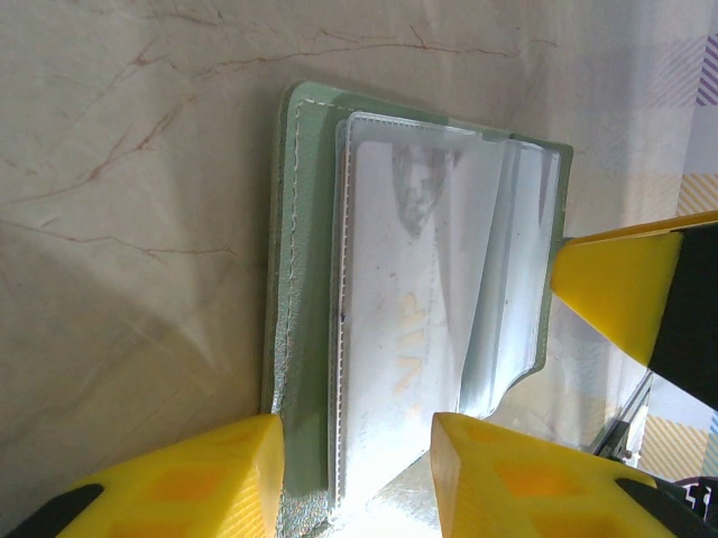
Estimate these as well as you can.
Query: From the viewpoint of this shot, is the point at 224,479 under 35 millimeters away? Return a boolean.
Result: false
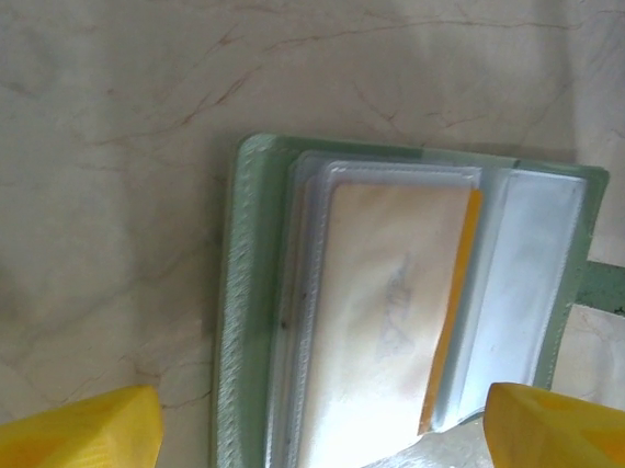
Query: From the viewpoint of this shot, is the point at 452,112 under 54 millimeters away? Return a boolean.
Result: false
